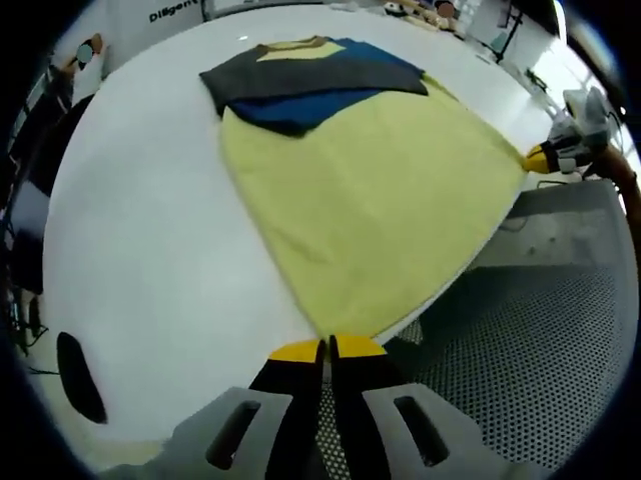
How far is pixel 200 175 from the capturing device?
0.153 m

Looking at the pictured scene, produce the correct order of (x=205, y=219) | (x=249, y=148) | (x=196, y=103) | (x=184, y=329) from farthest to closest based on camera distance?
1. (x=196, y=103)
2. (x=249, y=148)
3. (x=205, y=219)
4. (x=184, y=329)

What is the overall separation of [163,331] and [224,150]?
0.517 ft

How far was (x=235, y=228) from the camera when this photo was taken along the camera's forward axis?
0.465 ft

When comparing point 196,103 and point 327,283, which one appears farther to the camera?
point 196,103

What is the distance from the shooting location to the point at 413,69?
9.88 inches

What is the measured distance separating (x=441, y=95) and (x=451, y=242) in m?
0.264

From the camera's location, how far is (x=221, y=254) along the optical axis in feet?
0.441

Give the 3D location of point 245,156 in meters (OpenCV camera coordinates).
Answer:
(-0.066, -0.070, 0.161)

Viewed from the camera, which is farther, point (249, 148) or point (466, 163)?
point (466, 163)

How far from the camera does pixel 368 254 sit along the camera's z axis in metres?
0.145

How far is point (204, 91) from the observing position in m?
0.197

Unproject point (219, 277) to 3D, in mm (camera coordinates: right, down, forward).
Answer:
(-70, 26, 129)

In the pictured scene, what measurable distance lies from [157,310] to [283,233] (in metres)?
0.114

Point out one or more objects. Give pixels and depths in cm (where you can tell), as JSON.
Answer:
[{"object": "grey perforated metal floor", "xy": [541, 350]}, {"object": "round white table", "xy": [140, 230]}, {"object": "pale yellow cloth garment", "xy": [376, 195], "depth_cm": 16.2}, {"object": "dark grey sleeve", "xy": [300, 82], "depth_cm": 19.8}, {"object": "blue sleeve", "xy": [300, 108], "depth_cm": 18.2}]

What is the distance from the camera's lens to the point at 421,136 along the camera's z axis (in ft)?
0.640

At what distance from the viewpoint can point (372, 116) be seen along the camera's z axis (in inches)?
7.69

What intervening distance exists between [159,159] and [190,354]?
0.182 m
